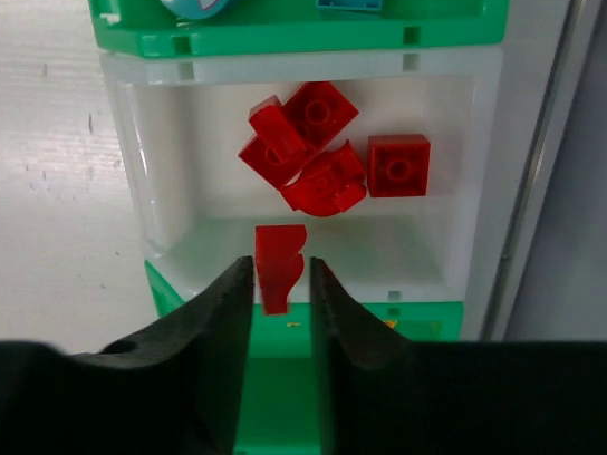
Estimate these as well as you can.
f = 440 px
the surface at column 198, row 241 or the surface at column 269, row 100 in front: surface at column 269, row 100
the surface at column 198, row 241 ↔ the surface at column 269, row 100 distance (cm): 9
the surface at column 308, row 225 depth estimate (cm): 28
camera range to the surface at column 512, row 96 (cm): 25
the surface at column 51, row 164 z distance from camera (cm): 27
